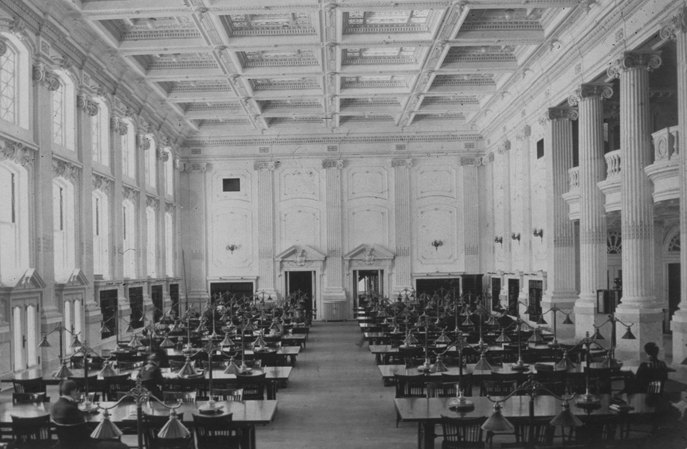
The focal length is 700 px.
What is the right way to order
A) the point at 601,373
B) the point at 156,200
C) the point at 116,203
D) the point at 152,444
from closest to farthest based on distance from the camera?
the point at 152,444, the point at 601,373, the point at 116,203, the point at 156,200

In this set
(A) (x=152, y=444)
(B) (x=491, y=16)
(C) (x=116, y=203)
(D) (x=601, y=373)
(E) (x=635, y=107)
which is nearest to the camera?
(A) (x=152, y=444)

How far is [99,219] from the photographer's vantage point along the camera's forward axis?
836 inches

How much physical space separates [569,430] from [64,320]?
12572 mm

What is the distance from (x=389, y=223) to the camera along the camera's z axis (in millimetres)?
31797

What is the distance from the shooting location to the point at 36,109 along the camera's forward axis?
15820mm

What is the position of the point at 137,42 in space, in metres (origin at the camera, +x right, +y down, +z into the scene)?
(-5.65, -4.98, 19.20)

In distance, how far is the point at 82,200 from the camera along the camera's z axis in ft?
61.9

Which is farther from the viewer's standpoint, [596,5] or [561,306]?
[561,306]

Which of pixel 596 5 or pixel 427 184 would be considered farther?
pixel 427 184

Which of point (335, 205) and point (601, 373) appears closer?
point (601, 373)

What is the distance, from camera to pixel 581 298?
18.9 meters

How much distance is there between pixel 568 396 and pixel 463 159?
22824 mm

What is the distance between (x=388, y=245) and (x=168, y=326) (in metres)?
13.3

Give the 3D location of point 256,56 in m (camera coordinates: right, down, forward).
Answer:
(-2.72, -5.26, 21.89)

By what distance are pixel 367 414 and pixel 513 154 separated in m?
17.0

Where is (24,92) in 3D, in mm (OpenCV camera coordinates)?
(-7107, -2954, 15617)

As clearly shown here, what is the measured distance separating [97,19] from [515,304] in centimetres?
1667

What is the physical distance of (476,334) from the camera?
54.6 feet

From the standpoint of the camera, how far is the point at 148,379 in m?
10.0

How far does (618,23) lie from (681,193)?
494 cm

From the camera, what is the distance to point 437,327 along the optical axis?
711 inches

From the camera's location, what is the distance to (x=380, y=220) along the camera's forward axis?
3192 centimetres
